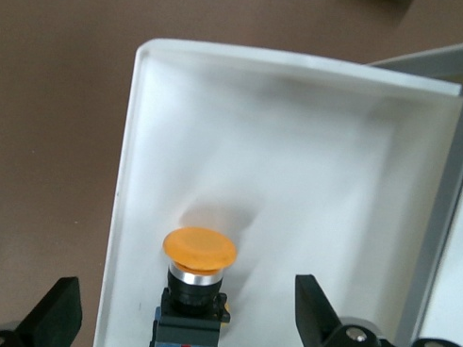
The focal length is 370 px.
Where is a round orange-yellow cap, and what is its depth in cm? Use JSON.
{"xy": [197, 249], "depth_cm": 18.4}
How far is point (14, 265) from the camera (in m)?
0.431
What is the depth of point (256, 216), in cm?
20.7
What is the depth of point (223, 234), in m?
0.206
